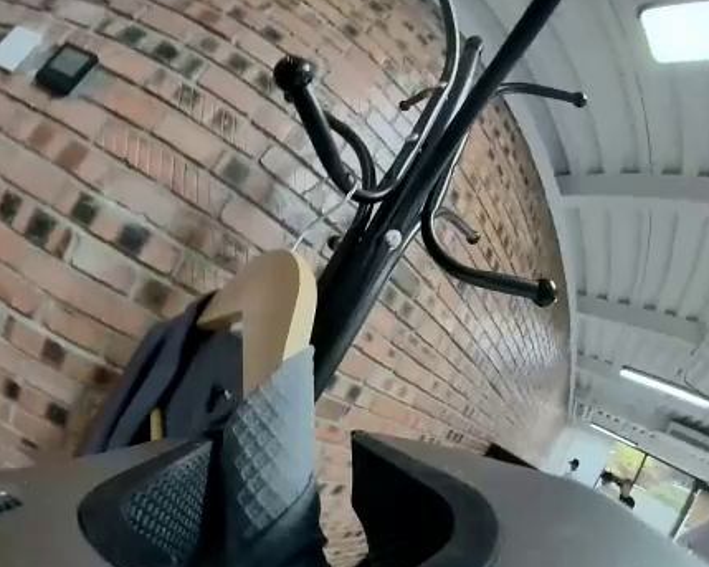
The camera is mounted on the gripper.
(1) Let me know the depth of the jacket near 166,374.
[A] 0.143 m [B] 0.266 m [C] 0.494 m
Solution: A
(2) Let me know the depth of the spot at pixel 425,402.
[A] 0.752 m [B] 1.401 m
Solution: A
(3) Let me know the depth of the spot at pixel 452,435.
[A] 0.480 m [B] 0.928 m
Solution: B
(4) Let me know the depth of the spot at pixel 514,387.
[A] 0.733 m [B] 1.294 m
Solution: B
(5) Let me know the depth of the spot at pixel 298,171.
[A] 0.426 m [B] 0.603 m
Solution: A
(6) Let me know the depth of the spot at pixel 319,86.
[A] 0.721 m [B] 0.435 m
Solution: B
